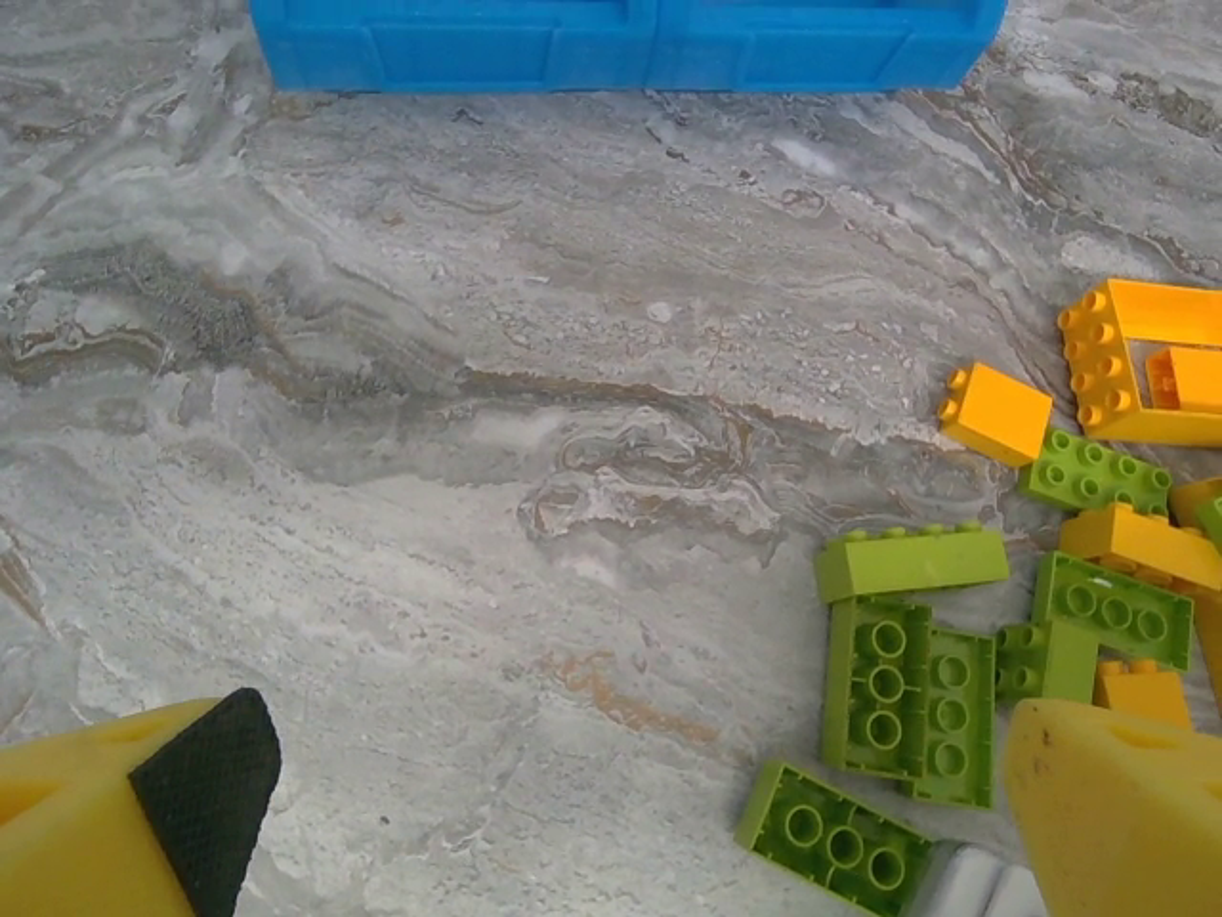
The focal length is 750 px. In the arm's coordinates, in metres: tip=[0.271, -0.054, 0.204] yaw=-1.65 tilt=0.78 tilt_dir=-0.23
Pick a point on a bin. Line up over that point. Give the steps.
Bin: pixel (632, 46)
Going straight down, the gripper lands at: (556, 722)
Gap right in the picture ~ 0.022 m
Gap up in the picture ~ 0.265 m
Picture right, in the arm's axes = (cos(yaw), sin(yaw)) = (cos(-1.65), sin(-1.65)) = (-0.079, -0.997)
Picture up, in the arm's axes = (-sin(yaw), cos(yaw)) = (0.997, -0.079)
Move = gap right * picture right + gap up * picture up = 0.022 * (-0.079, -0.997) + 0.265 * (0.997, -0.079) = (0.262, -0.043) m
New position = tip + move = (0.271, -0.054) + (0.262, -0.043) = (0.533, -0.097) m
Distance to move = sqrt(0.262**2 + (-0.043)**2) = 0.266 m
Lined up before the move (within 0.02 m)? 0.266 >= 0.02, so no
